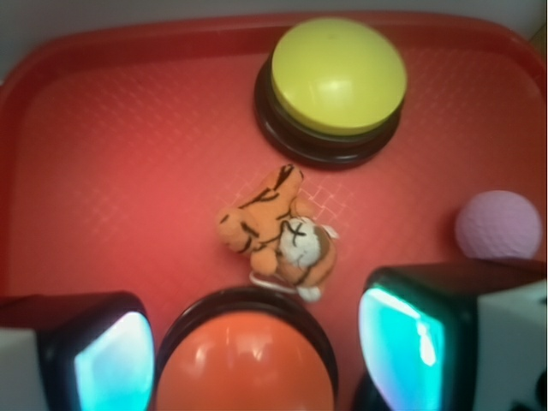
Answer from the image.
Seen from the camera, which is farther off, the spot at pixel x=542, y=245 or the spot at pixel x=361, y=397? -> spot at pixel x=542, y=245
Find the distance between the spot at pixel x=133, y=228 and the camera. Give it in inches. Leave out the unit. -> 6.0
Where along the depth axis is the spot at pixel x=94, y=172, counting from the camera (inches)? Leave out the unit. -> 6.3
The spot at pixel x=134, y=248 closer than 4 inches to the lens? -> no
What depth would a depth sensor at the camera report for the spot at pixel x=312, y=116 (inches)? Leave out the unit. -> 5.5
Please compute the straight-line distance between the spot at pixel x=134, y=248 and the spot at pixel x=133, y=228. Give it in inches. Leave out the unit. -> 0.4
How far is the spot at pixel x=397, y=242 from me, looking through this camera (inches)? Leave out the unit. -> 6.2
